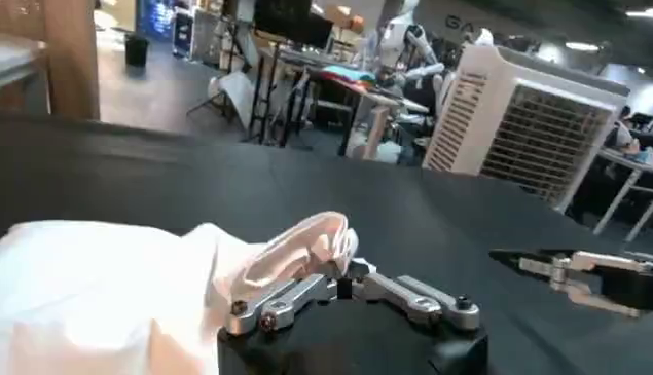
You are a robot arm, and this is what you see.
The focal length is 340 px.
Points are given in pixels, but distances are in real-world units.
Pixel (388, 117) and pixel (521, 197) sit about 1.25 m from each other.
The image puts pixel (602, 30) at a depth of 5.77 m.
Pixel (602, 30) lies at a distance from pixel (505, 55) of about 6.28 m.
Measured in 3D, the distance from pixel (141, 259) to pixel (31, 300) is 0.07 m.
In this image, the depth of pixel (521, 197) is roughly 0.74 m.
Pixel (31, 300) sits 0.21 m from the camera.
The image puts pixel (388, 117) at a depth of 1.91 m.
